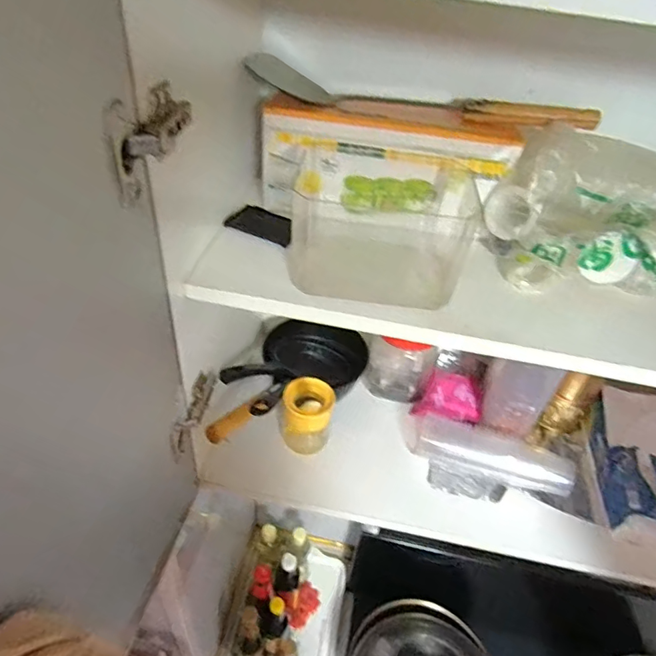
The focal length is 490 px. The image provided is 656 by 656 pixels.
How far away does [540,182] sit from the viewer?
50.3 cm

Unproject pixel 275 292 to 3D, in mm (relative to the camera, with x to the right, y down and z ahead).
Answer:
(-55, -37, 518)

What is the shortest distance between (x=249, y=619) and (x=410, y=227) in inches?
34.71

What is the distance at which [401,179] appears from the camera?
21.47 inches

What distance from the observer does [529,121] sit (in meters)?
0.537

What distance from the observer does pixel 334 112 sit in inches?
21.37

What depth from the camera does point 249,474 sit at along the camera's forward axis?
0.786m

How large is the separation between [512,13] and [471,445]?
0.584 m

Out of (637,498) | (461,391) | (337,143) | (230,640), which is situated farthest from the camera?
(230,640)

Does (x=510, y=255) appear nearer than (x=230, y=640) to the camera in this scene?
Yes

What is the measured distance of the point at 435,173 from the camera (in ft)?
1.767

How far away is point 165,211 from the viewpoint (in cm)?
48.2

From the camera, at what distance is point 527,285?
52.1 centimetres

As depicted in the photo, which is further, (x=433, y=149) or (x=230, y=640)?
(x=230, y=640)

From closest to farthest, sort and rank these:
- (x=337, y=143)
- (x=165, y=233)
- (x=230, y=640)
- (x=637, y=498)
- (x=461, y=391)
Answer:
(x=165, y=233)
(x=337, y=143)
(x=637, y=498)
(x=461, y=391)
(x=230, y=640)

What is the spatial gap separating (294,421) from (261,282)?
0.222 m

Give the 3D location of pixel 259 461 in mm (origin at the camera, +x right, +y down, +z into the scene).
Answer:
(-111, 215, 791)

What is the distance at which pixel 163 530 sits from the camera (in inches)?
21.20

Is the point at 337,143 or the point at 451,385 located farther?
the point at 451,385

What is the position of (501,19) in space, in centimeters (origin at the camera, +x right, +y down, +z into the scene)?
(23.2, -41.2, 67.4)

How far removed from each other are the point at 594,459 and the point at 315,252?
0.516 meters

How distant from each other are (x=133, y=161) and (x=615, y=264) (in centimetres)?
44.5

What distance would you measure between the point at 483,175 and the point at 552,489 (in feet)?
1.357
